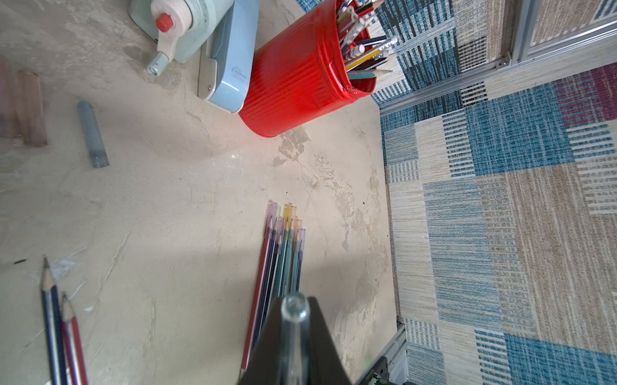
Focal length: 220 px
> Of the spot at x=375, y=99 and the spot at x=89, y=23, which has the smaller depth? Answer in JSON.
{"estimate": "spot at x=89, y=23"}
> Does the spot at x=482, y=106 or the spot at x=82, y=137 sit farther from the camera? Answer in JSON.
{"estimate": "spot at x=482, y=106"}
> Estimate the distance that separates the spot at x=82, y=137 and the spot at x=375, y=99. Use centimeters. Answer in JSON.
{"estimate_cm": 80.5}
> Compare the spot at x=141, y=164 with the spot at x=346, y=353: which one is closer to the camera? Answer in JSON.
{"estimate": "spot at x=141, y=164"}
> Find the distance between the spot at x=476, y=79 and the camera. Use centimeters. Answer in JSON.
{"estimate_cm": 65.6}
